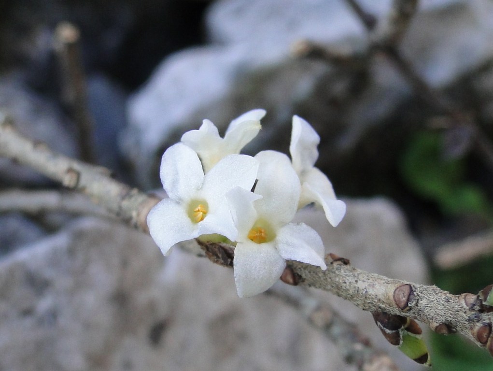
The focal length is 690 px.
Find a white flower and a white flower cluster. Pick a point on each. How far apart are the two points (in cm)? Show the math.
White flower: at (271, 227), depth: about 9.2 cm
White flower cluster: at (240, 208), depth: about 8.3 cm
Offset in the image plane: about 0.5 cm
Depth offset = 9.2 - 8.3 = 0.9 cm
Distance = sqrt(offset in the image plane^2 + depth offset^2) = sqrt(0.5^2 + 0.9^2) = 1.0 cm
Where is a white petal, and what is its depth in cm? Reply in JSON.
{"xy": [276, 188], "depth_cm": 8.8}
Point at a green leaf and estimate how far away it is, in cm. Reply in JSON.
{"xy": [415, 348], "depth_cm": 8.7}
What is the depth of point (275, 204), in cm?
8.8
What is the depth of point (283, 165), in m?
0.090
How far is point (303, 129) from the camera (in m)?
0.096
